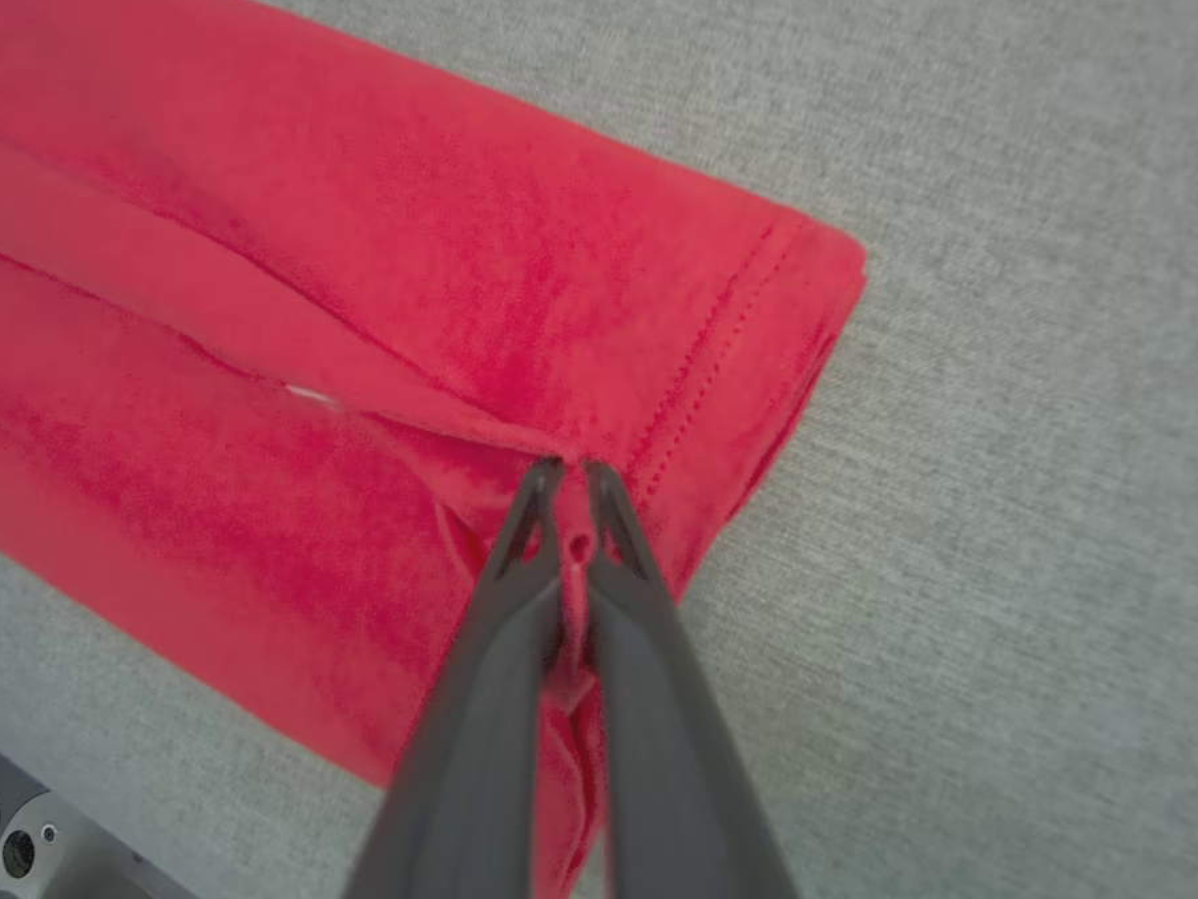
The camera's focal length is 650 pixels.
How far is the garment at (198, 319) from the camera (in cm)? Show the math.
Real span ≈ 14.4 cm
Edges: (85, 603), (316, 27)
Apparent span = √((316 - 85)² + (603 - 27)²) = 621 px
Depth = focal length × real span / apparent span = 650 × 14.4 / 621 = 15.1 cm
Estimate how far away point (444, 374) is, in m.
0.131
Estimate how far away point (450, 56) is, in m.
0.145
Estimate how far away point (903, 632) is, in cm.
11.9
